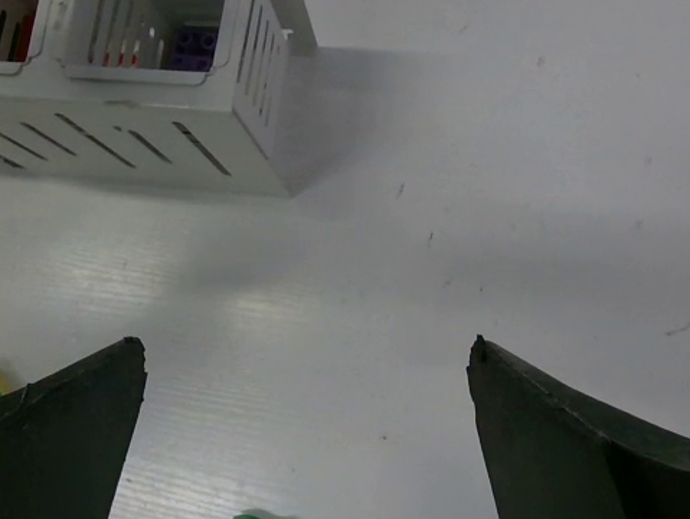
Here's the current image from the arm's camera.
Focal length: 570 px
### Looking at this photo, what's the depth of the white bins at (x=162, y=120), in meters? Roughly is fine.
About 0.26 meters

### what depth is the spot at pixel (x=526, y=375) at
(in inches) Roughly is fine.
About 4 inches

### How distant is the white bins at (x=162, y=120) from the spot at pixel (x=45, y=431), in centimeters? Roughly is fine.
About 20 centimeters

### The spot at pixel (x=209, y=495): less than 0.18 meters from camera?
Nope

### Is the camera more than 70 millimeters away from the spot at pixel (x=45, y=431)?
Yep

